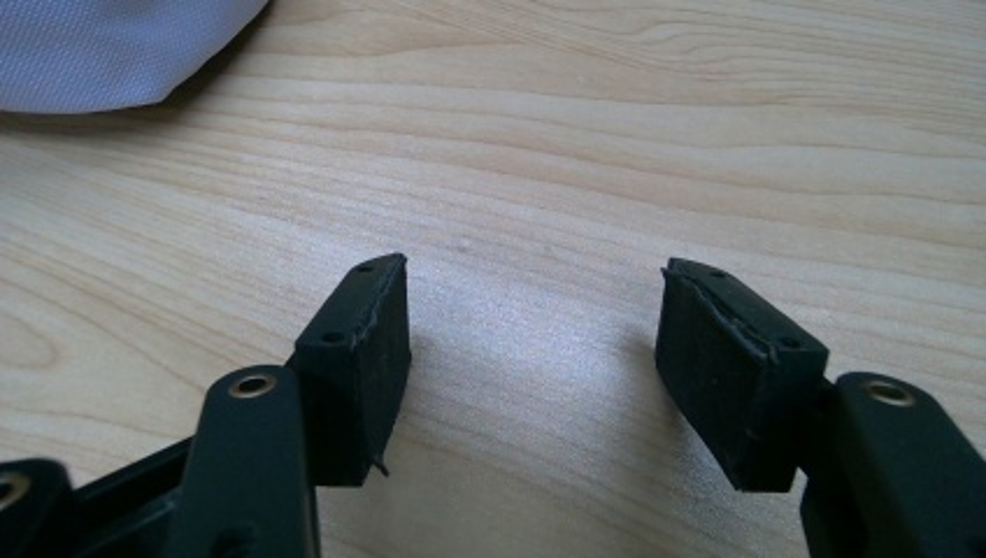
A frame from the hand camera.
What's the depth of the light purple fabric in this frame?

around 12.0 cm

